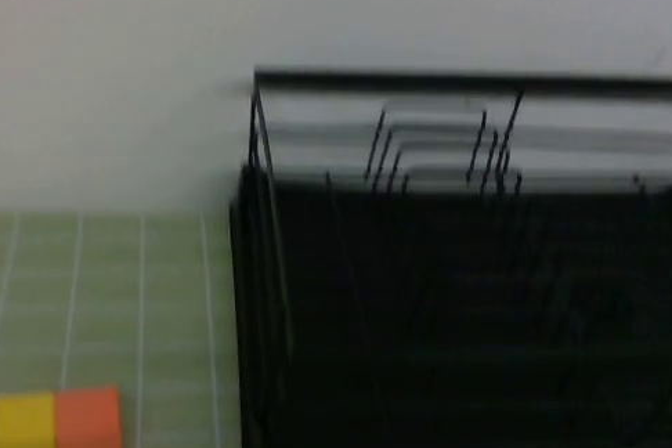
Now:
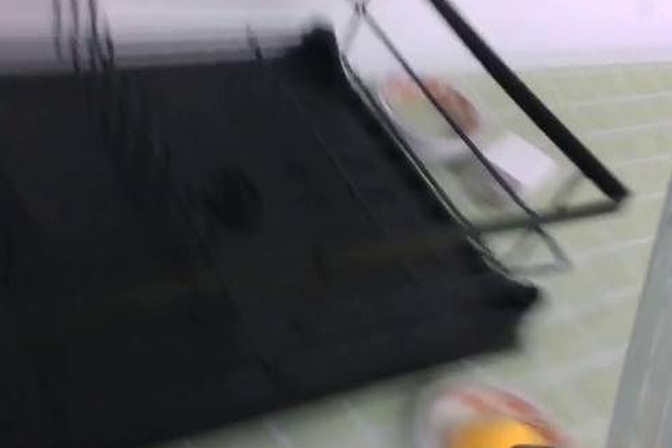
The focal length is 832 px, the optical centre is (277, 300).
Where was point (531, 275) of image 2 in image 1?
out of view
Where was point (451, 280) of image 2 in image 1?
out of view
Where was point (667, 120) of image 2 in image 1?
out of view
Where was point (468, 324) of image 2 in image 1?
out of view
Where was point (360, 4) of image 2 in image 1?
out of view
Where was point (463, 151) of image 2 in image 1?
out of view
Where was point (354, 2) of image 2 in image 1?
out of view
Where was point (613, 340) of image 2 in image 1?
out of view
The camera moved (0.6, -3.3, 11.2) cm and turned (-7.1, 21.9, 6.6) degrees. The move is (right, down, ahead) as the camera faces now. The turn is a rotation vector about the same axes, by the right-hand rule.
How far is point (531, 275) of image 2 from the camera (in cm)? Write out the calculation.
In image 1: out of view, so can't triangulate
Depth by eye ≈ 66.2 cm
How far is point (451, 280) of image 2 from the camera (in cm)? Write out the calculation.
In image 1: out of view, so can't triangulate
Depth by eye ≈ 58.4 cm
